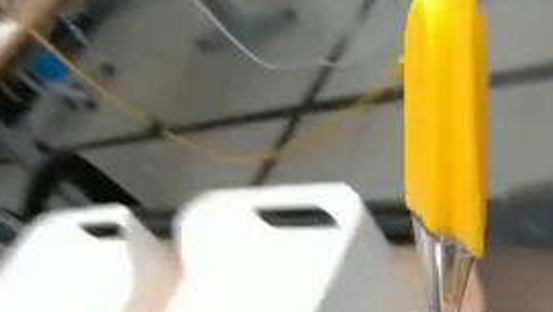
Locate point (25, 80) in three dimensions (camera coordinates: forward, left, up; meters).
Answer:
(4.258, 1.457, 0.427)

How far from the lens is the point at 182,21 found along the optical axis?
420.5 centimetres

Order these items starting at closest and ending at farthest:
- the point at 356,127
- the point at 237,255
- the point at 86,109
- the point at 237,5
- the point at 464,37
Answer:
1. the point at 464,37
2. the point at 237,255
3. the point at 356,127
4. the point at 237,5
5. the point at 86,109

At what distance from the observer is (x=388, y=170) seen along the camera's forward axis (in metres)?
1.96

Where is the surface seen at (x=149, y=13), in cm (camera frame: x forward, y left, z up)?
(473.8, 81.4, 93.6)

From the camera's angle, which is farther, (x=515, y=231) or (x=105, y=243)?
(x=105, y=243)

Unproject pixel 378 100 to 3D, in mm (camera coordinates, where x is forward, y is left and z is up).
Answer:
(2249, -351, 184)

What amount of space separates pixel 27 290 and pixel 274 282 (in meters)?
0.22

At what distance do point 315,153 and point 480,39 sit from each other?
217.0 cm

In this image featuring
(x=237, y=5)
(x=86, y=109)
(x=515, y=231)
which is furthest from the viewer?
(x=86, y=109)

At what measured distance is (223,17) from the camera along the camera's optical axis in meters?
3.50

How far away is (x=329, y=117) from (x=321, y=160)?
22.8 cm

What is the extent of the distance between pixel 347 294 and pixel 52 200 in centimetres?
49.8

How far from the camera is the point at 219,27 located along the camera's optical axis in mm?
3570

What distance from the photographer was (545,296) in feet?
0.84

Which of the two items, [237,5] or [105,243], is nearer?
[105,243]

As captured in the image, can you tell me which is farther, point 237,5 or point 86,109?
point 86,109

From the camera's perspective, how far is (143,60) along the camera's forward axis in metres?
4.13

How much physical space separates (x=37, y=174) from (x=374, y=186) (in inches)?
52.94

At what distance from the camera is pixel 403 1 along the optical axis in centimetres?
261.1

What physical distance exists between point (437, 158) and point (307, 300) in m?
0.17

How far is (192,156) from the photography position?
2853 millimetres

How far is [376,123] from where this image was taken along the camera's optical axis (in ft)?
7.10
